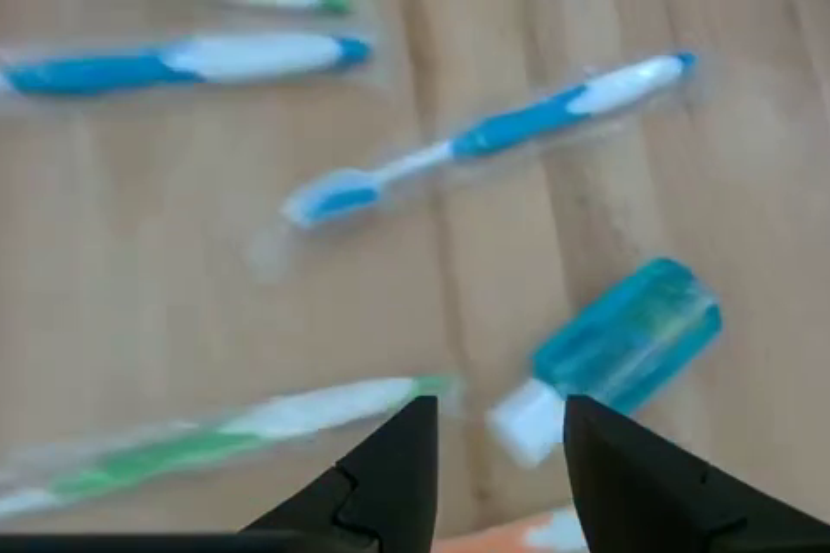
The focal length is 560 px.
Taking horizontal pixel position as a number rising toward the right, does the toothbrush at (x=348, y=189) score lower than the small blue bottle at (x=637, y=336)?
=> yes
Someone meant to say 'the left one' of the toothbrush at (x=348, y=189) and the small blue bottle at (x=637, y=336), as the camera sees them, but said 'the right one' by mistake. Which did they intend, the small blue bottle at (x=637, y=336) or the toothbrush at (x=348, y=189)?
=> the toothbrush
